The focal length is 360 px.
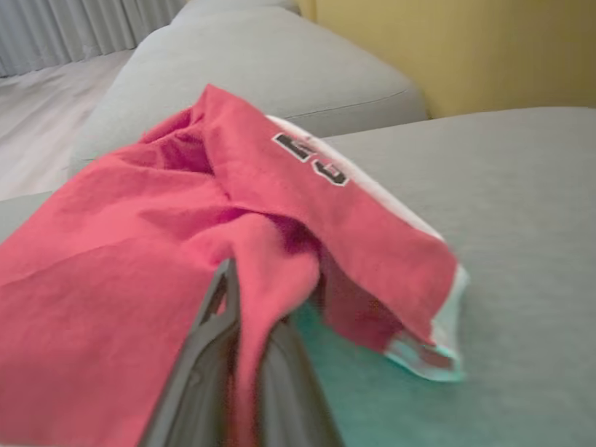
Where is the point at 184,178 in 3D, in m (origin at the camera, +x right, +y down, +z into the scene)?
(-0.052, -0.021, 0.159)

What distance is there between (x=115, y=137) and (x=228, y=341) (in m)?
0.512

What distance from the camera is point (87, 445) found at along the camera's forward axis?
10.1 cm

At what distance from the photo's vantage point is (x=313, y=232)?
0.411 ft

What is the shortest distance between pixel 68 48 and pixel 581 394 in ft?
13.040

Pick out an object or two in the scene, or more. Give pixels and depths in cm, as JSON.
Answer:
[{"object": "red fabric", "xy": [123, 270], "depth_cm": 10.7}]

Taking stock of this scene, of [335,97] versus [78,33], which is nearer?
[335,97]

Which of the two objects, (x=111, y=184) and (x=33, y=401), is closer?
(x=33, y=401)

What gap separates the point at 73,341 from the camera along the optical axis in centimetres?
10.2

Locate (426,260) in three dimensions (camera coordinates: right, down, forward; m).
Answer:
(0.048, 0.014, 0.143)

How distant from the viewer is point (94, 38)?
3022mm

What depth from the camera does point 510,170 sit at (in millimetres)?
270

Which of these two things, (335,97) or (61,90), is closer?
(335,97)

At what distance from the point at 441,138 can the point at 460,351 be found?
0.219 meters

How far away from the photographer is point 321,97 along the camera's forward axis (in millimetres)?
533

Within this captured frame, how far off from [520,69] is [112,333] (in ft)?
1.752

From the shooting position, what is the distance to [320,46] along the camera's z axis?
708 millimetres

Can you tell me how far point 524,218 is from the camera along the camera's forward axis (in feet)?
0.734
